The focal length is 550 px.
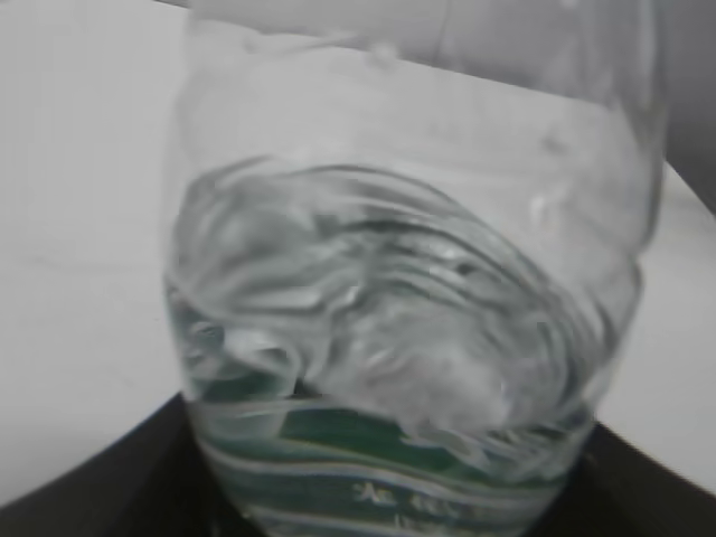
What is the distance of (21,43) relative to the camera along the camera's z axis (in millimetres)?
291

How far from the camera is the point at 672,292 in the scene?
0.901 feet

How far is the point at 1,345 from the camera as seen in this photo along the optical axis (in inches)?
5.82

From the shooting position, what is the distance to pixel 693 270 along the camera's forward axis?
0.30m
